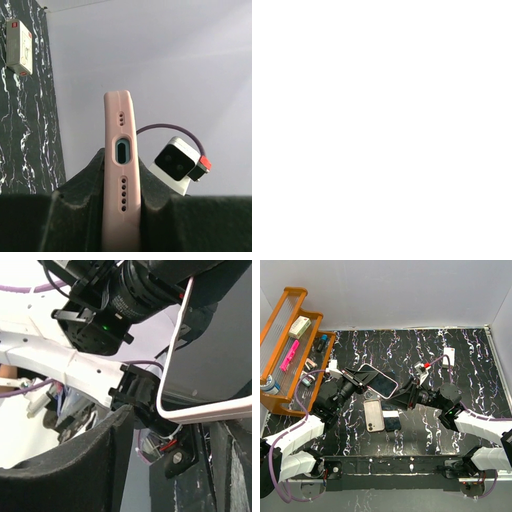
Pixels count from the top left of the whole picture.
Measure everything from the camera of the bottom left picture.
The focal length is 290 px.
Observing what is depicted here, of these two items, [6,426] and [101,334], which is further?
[6,426]

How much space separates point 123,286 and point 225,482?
0.201 meters

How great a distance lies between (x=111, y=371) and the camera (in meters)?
0.478

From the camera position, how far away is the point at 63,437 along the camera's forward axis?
1010 mm

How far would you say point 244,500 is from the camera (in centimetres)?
6.4

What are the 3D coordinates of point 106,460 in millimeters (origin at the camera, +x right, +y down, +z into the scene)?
(-6, 25, 101)

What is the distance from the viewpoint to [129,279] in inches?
9.48

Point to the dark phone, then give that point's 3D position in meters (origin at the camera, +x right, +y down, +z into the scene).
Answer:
[229, 340], at (0.043, -0.019, 0.115)

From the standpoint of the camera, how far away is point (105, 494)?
99 millimetres

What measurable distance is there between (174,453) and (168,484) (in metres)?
0.051

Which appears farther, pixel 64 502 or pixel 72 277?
pixel 72 277

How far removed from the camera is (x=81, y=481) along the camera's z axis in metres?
0.078

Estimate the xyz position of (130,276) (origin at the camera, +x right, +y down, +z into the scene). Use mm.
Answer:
(4, -89, 237)

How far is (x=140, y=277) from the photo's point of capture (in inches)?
8.96

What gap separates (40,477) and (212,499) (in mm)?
379

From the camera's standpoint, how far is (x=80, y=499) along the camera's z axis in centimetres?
7.7

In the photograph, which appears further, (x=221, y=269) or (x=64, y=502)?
(x=221, y=269)

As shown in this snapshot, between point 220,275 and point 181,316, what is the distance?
3.0cm
